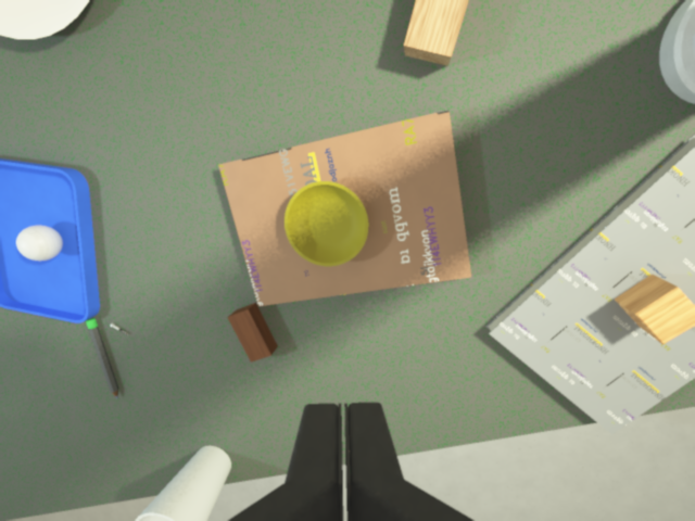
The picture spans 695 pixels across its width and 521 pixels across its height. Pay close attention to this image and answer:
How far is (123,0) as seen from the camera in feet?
1.14

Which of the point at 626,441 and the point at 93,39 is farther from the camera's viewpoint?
the point at 626,441

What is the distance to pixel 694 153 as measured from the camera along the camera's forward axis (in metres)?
0.29

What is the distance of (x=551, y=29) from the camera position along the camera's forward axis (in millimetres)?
295

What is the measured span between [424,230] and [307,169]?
121 mm

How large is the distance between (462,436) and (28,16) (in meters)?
0.61

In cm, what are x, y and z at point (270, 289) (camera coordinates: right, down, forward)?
(-8.0, 3.0, 38.4)

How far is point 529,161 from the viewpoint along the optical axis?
323 mm

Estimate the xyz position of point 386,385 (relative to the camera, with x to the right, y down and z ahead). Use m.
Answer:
(0.043, 0.139, 0.410)

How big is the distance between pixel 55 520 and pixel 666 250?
2.94 meters

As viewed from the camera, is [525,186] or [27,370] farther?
[27,370]

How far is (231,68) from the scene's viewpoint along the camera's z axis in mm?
347

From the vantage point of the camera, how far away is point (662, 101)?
0.29 meters

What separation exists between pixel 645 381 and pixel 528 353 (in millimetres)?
105

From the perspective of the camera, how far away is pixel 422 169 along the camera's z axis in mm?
325

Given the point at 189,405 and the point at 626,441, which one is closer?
the point at 189,405

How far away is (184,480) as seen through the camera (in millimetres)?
423
